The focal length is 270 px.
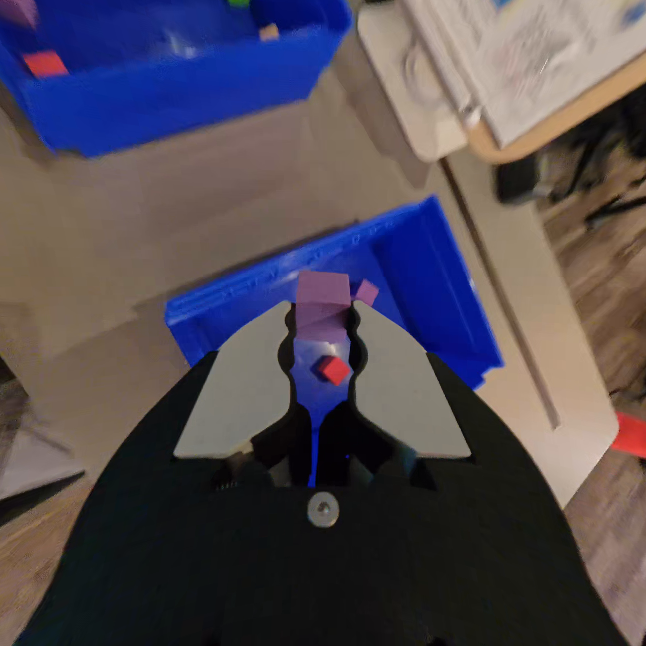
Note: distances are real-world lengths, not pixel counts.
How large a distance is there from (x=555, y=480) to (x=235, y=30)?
841 mm

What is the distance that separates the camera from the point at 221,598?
40mm

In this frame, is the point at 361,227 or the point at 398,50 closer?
the point at 361,227

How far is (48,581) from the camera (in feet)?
2.602

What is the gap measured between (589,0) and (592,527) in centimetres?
256.4

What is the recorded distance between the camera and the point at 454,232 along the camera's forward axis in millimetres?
435

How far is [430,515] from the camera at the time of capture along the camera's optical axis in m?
0.049

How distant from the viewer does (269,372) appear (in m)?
0.085

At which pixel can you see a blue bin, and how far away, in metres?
(437,297), 0.345 metres

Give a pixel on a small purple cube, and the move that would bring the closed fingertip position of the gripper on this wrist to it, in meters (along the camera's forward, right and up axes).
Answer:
[366, 292], offset (0.195, 0.055, 0.030)

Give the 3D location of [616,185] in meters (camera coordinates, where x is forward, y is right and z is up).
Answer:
(1.968, 2.134, 0.998)

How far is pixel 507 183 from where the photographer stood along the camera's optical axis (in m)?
0.459

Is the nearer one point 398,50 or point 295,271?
point 295,271

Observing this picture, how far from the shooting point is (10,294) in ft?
0.788

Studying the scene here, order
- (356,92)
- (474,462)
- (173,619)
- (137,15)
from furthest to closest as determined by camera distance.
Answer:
(356,92)
(137,15)
(474,462)
(173,619)

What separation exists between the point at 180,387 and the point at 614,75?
44.7cm

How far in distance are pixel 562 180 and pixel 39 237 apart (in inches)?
96.95

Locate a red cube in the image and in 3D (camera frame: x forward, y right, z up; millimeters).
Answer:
[333,370], at (318, 13, -56)

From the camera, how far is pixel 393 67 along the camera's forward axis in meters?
0.403

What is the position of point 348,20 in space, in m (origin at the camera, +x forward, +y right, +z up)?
(0.265, 0.025, 0.296)
